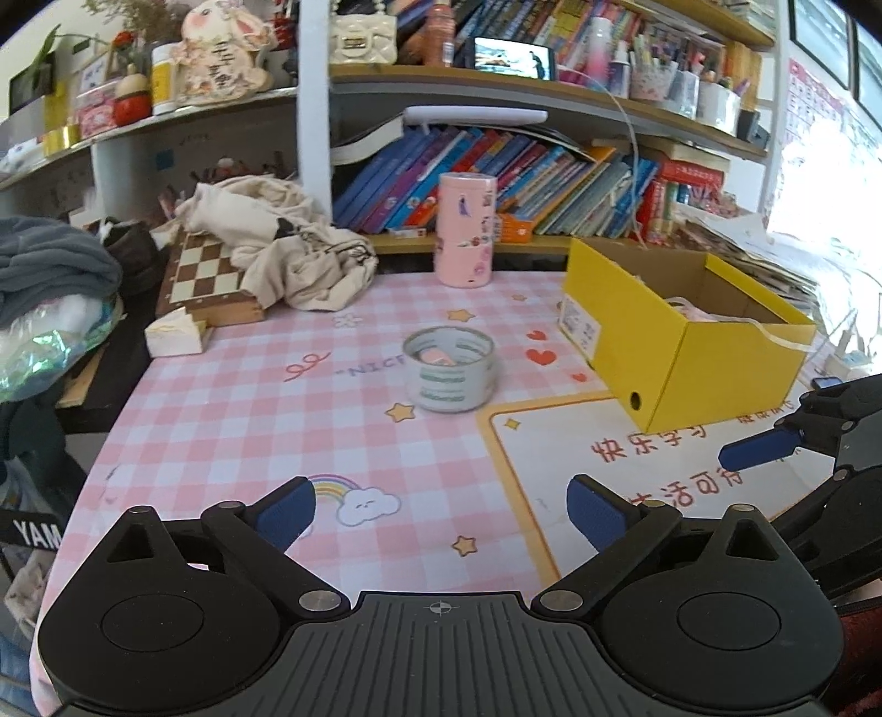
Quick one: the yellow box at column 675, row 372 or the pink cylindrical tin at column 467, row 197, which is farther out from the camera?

the pink cylindrical tin

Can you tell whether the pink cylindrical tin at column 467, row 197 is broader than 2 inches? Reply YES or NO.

YES

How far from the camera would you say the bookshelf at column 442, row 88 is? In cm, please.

58.6 centimetres

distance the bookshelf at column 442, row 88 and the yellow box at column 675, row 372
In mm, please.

606 millimetres

